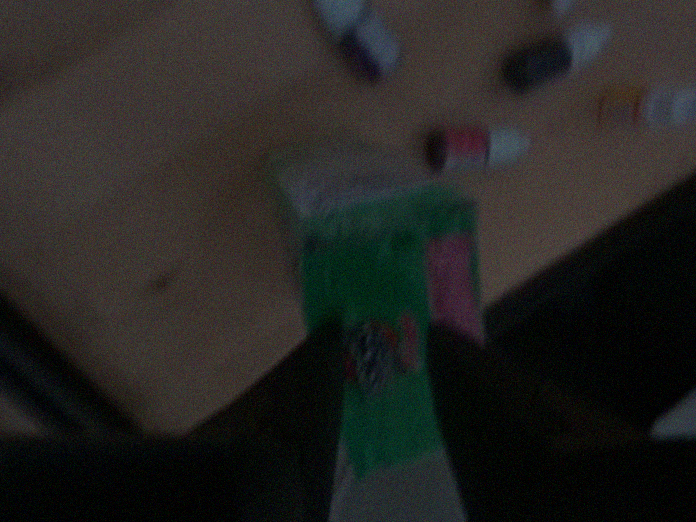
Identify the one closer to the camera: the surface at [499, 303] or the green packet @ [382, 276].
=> the green packet @ [382, 276]
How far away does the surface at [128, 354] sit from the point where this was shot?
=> about 8.8 in
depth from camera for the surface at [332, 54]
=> about 7.8 in
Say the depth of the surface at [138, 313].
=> about 8.5 in
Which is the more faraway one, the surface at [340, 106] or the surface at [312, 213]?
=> the surface at [340, 106]
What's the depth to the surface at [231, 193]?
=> about 8.2 in
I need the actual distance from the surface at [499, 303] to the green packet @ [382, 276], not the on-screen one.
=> about 6.9 in
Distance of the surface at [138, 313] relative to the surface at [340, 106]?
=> about 5.2 in
